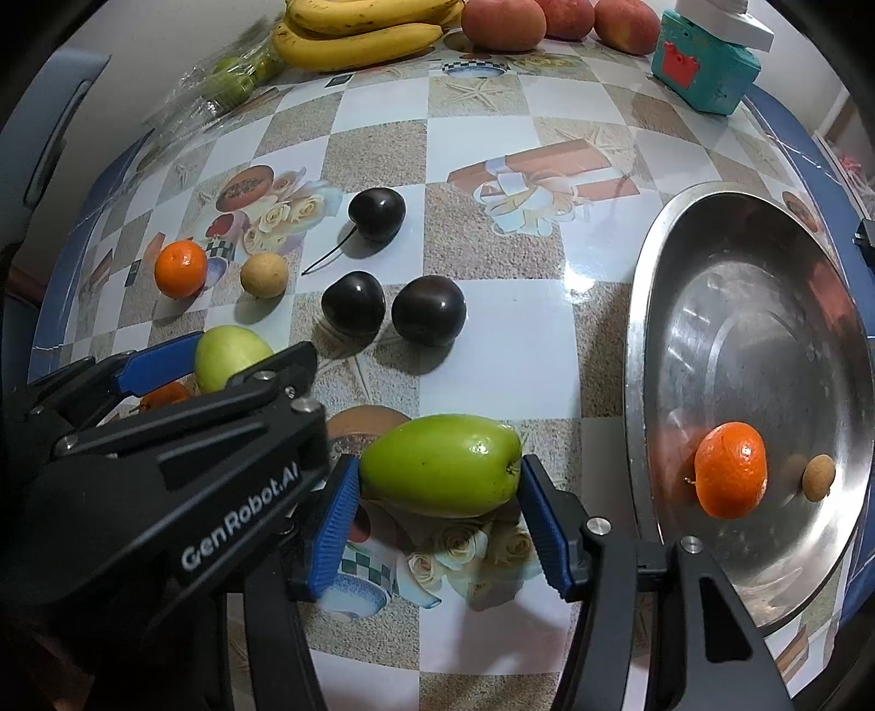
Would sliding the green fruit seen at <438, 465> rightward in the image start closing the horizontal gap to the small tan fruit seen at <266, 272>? no
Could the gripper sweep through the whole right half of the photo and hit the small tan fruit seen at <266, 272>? no
